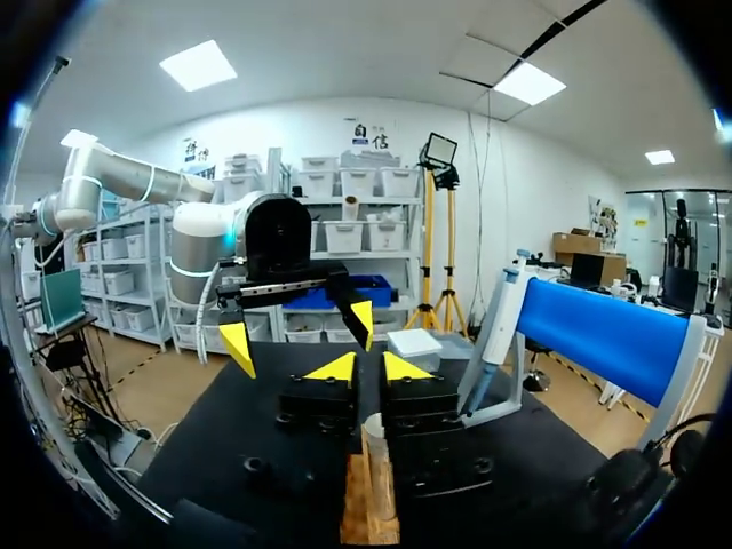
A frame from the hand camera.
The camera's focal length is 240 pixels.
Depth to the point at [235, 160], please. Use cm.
about 163.8 centimeters
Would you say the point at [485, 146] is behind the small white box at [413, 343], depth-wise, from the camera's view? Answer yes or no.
yes
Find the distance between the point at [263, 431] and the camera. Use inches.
about 12.2 inches
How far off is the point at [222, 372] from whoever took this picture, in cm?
about 47.2 centimeters
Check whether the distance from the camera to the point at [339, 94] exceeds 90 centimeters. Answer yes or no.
yes
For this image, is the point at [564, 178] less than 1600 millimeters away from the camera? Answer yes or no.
no
